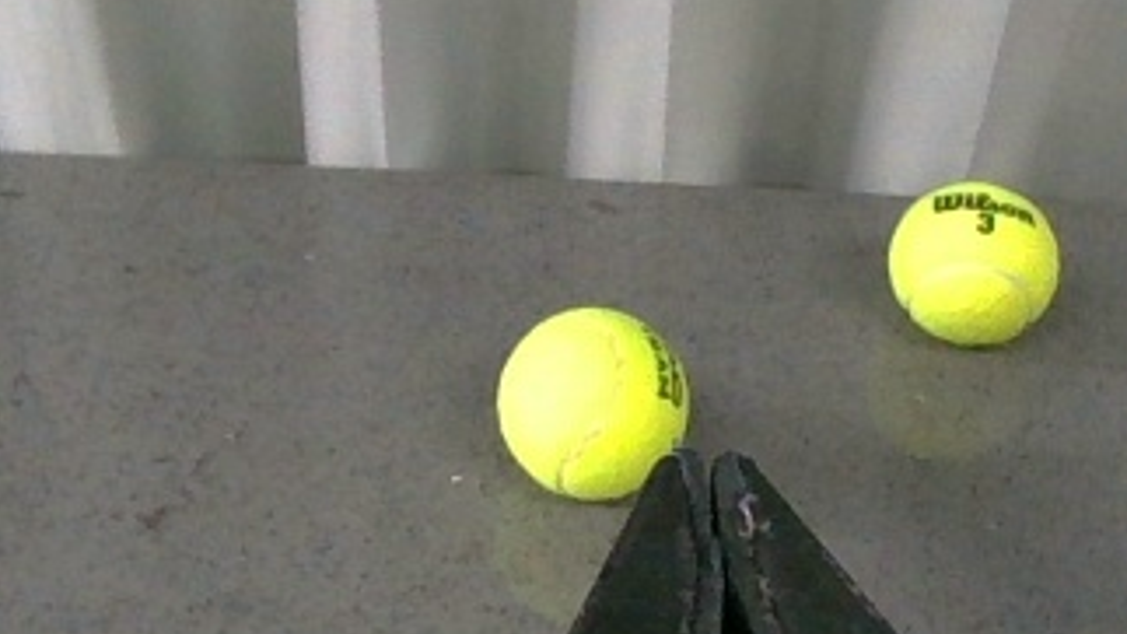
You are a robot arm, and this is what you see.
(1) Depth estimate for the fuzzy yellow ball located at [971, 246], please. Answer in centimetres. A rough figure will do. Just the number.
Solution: 57
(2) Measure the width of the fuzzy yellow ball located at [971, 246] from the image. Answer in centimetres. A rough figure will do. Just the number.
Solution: 7
